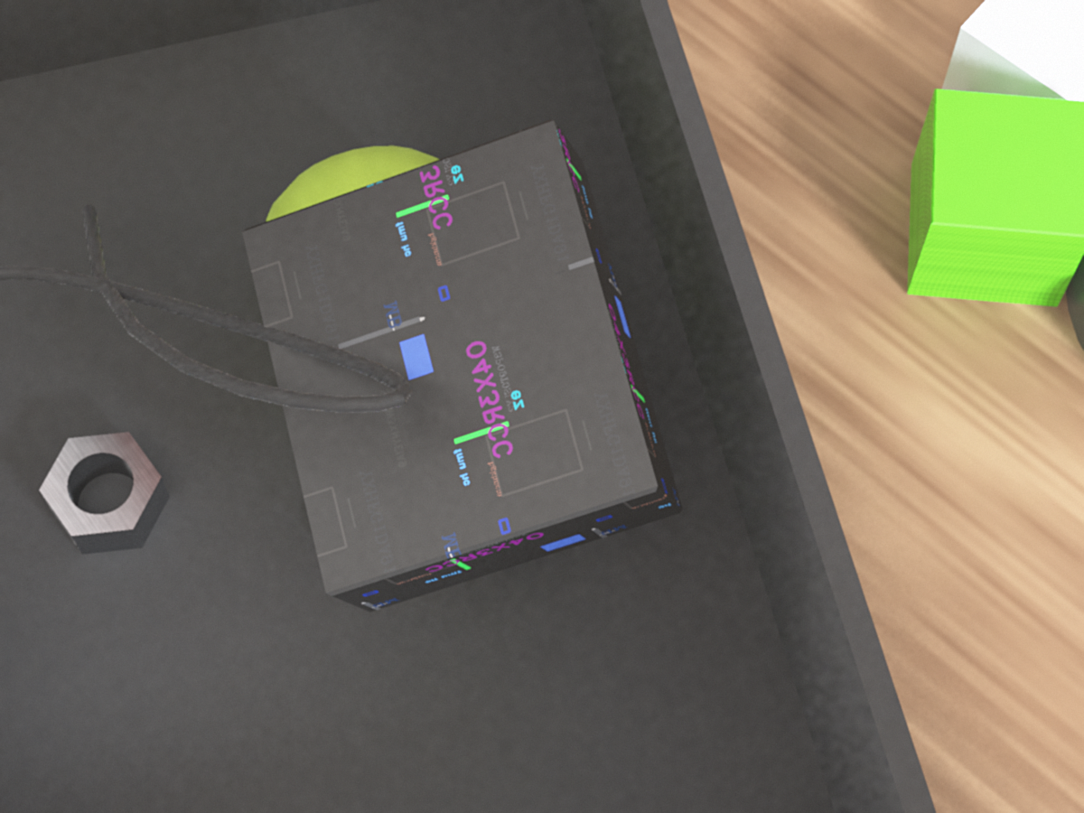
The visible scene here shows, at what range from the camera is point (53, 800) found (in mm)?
510

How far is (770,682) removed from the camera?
0.521m

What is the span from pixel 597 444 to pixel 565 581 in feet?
0.297

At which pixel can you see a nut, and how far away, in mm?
(93,464), 536 mm

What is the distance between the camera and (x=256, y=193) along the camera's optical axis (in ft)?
1.888

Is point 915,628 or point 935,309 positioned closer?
point 915,628

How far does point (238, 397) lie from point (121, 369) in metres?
0.031

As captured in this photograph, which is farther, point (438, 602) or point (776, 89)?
point (776, 89)

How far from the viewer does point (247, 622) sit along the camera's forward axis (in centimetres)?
52.8

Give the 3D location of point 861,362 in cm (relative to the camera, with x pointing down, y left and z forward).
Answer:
(-1.1, -8.2, 55.9)

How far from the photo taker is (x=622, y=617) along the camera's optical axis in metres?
0.528

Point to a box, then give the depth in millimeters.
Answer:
(480, 362), 459 millimeters

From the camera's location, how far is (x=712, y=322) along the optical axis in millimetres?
519

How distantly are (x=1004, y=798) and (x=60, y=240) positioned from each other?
0.279m

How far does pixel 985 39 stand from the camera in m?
0.562

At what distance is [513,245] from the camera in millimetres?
464

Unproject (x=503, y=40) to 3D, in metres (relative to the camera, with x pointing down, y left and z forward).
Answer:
(-0.101, 0.011, 0.595)

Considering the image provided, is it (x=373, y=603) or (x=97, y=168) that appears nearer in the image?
(x=373, y=603)

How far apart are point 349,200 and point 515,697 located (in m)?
0.128
